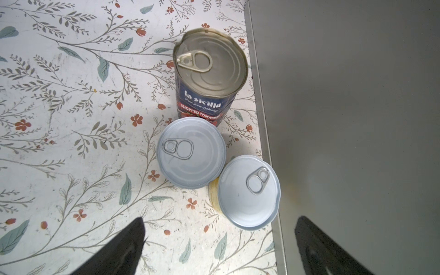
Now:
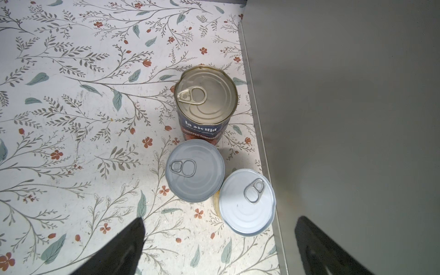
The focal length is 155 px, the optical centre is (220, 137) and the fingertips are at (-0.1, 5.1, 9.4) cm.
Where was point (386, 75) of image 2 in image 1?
out of view
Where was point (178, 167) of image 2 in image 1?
[172, 148]
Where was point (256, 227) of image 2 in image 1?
[257, 220]
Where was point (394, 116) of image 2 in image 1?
out of view
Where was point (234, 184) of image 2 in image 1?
[235, 172]
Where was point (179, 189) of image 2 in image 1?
[172, 173]
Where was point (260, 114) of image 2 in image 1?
[264, 100]
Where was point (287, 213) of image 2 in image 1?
[288, 209]
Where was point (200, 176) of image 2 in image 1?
[197, 160]
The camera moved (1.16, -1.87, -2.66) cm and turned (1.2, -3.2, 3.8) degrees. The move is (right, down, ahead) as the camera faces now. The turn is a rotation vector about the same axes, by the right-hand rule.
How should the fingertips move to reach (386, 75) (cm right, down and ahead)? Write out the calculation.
Same point in image 1: out of view, so can't triangulate
Depth by eye ~ 10.1 cm
Right of the camera ~ 10.9 cm
Down from the camera ~ -3.8 cm
From the fingertips = (right, down, depth) - fingertips = (10.9, -3.8, 10.1) - (-0.1, 5.1, 9.4) = (11.0, -8.9, 0.7) cm
Would the fingertips close on that exact spot? no
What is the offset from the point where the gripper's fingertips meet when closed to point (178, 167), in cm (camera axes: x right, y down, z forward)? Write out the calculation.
Same point in image 1: (172, 148)
Lens distortion: small
Without the rotation = (172, 148) rotated by (-1.2, 3.2, -3.8) degrees = (182, 154)
Shift in y = 154 - 167 = -13 px
Pixels from centre = 154 - 137 = 17 px
Depth = (focal length * move down - pixels from centre * move ahead) / shift = (155 * (-1.87) - 17 * (-2.66)) / (-13) = (-289.85 - (-45.22)) / (-13) = -244.63 / (-13) = 18.8 cm
Right of the camera ~ -5.1 cm
Down from the camera ~ 3.4 cm
From the fingertips = (right, down, depth) - fingertips = (-5.1, 3.4, 18.8) - (-0.1, 5.1, 9.4) = (-5.0, -1.7, 9.4) cm
Would the fingertips close on that exact spot? no
